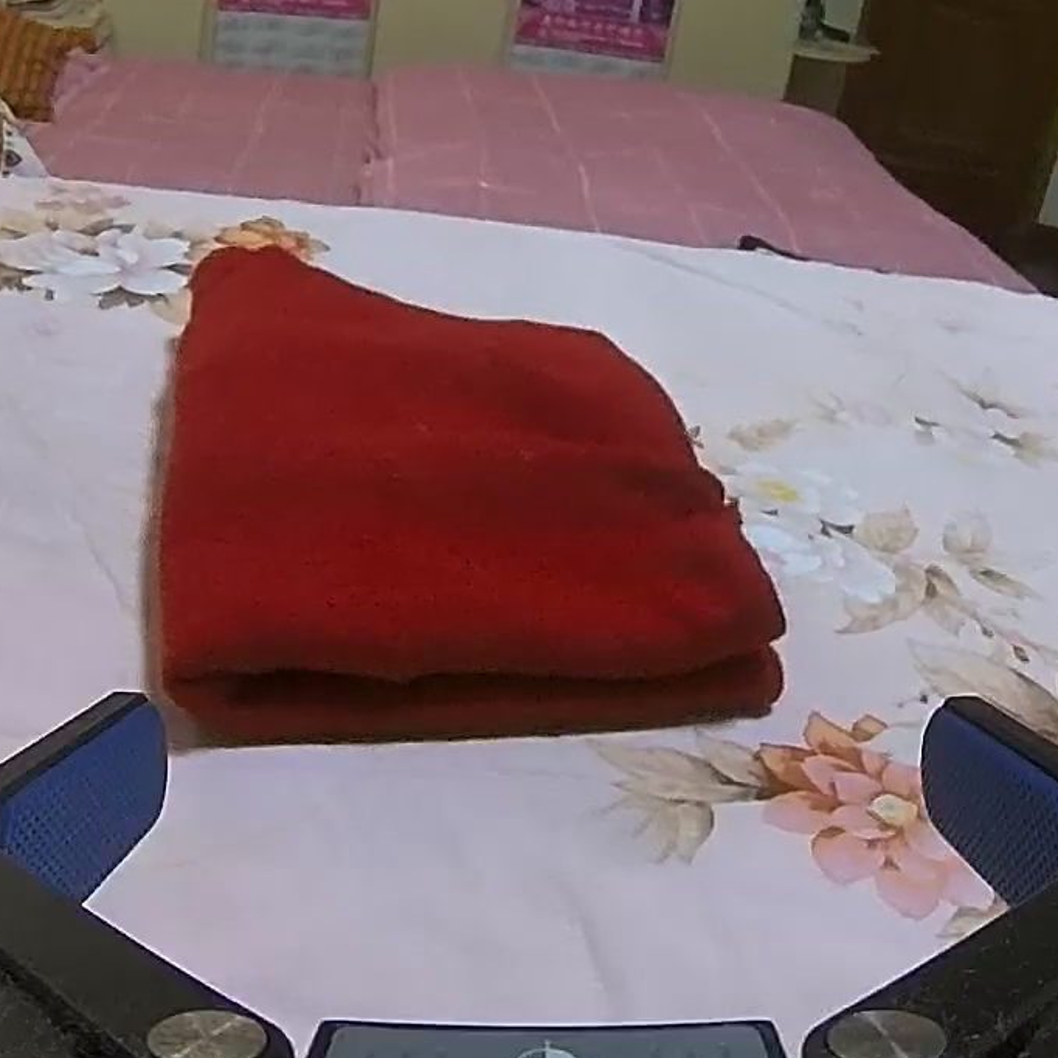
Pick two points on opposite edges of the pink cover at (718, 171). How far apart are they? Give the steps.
Physical size ~ 91.4 cm
Edges: (377, 126), (914, 197)
Size in the image = sqrt((914 - 377)**2 + (197 - 126)**2) = 542 px
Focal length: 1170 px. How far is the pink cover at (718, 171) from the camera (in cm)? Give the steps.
Distance = focal length * physical size / size in the image = 1170 * 91.4 / 542 = 197.3 cm
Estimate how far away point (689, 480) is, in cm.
45.1
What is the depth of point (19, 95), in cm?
182.6
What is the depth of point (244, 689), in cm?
35.9
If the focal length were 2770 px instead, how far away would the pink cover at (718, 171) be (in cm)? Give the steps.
Distance = focal length * physical size / size in the image = 2770 * 91.4 / 542 = 467.1 cm
